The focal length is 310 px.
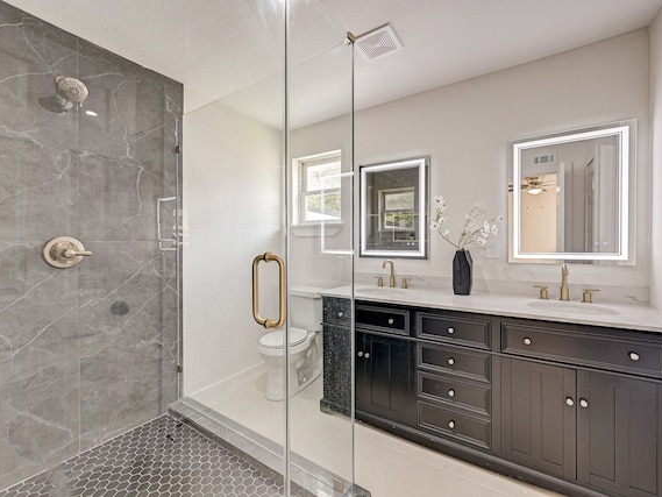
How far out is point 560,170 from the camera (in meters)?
1.94

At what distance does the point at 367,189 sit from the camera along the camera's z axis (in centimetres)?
268

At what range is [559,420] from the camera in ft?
4.80

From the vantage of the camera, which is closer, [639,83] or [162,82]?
[639,83]

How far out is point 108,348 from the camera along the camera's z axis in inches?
70.2

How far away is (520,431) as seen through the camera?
5.09 feet

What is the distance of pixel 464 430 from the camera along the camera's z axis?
170cm

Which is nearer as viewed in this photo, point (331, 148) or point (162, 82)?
point (331, 148)

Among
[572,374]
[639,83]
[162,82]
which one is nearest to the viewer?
[572,374]

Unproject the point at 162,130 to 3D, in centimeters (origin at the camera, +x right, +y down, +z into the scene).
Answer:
(-111, -77, 205)

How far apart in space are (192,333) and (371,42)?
217 cm

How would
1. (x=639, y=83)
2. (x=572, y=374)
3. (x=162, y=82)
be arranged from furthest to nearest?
(x=162, y=82) → (x=639, y=83) → (x=572, y=374)

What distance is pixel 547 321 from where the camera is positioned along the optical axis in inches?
58.4

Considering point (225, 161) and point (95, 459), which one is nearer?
point (95, 459)

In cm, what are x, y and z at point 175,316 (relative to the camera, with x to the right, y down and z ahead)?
(-106, 46, 211)

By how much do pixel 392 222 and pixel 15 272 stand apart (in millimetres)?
2289

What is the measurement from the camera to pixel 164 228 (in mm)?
2056

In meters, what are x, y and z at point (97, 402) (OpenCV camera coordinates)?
(-1.29, 0.85, 1.72)

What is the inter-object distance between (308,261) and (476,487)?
1380 millimetres

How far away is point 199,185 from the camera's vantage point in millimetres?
2157

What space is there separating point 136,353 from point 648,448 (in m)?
2.59

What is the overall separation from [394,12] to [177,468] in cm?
253

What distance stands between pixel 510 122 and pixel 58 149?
8.67 ft
